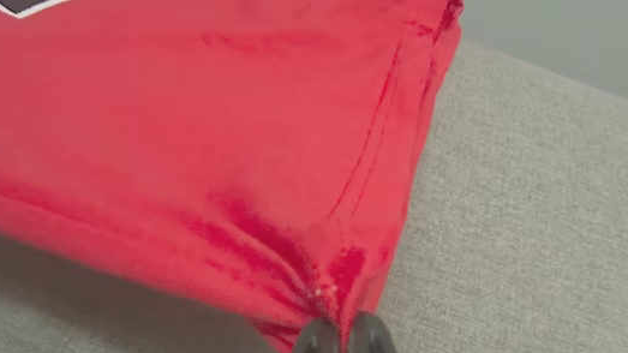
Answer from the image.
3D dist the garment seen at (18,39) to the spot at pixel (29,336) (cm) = 10.8
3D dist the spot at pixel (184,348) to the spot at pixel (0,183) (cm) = 6.4
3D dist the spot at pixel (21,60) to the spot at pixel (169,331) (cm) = 10.6
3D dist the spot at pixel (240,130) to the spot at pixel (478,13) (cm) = 46.8
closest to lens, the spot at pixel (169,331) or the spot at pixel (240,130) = spot at pixel (169,331)
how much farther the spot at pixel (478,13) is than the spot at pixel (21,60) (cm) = 39.5
